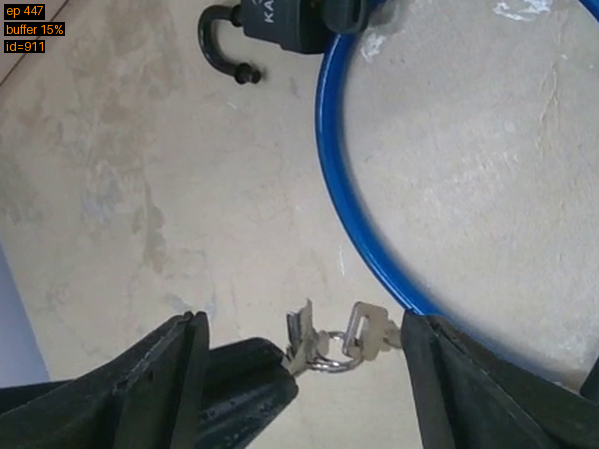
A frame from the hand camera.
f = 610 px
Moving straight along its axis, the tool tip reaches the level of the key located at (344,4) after 0.202 meters.
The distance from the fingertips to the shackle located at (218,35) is 0.283 meters.
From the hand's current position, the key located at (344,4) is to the right.
